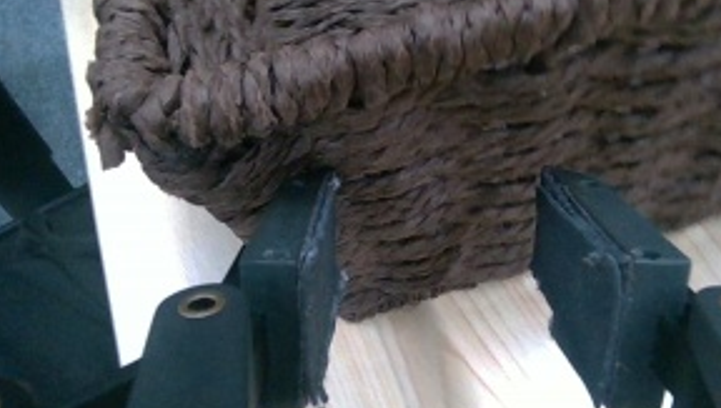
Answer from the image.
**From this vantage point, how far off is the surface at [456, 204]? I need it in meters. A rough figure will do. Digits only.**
0.14

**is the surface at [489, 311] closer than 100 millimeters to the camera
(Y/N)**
N.

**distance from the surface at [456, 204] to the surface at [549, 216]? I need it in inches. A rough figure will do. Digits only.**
2

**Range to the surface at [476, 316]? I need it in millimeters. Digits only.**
173

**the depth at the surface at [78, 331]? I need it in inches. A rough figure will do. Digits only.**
11

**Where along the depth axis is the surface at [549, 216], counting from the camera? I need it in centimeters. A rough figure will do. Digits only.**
9

